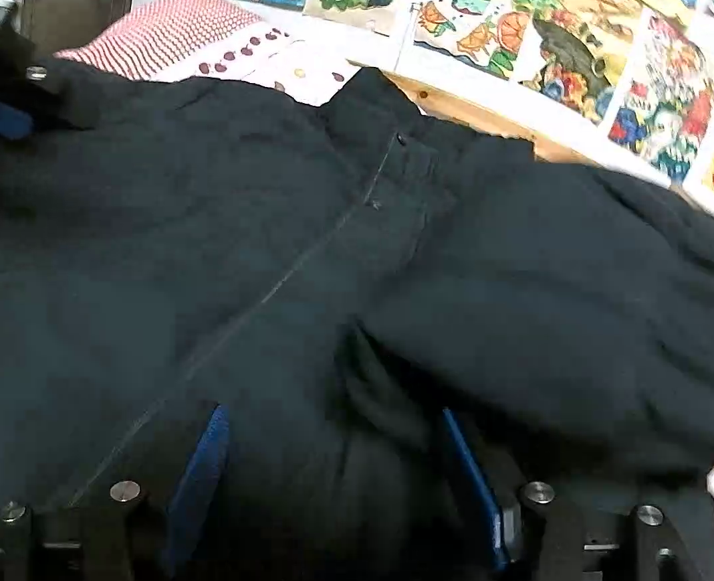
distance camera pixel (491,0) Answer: Somewhere near 75.8 cm.
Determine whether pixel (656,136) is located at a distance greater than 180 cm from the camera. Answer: no
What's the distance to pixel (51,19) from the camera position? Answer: 116.4 cm from the camera.
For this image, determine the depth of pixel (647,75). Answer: Approximately 70.0 cm.
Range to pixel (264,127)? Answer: I'd say 32.9 cm.
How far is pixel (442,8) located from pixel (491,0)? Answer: approx 12.4 cm
